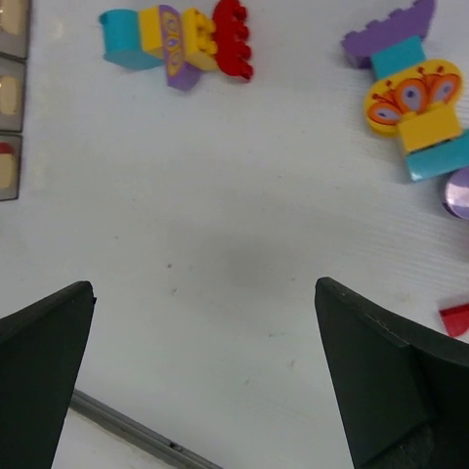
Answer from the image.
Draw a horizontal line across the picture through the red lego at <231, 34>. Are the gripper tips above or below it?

Below

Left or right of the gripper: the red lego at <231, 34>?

Right

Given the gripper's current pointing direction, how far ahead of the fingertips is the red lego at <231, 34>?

23.9 centimeters

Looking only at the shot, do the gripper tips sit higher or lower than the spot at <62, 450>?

Higher

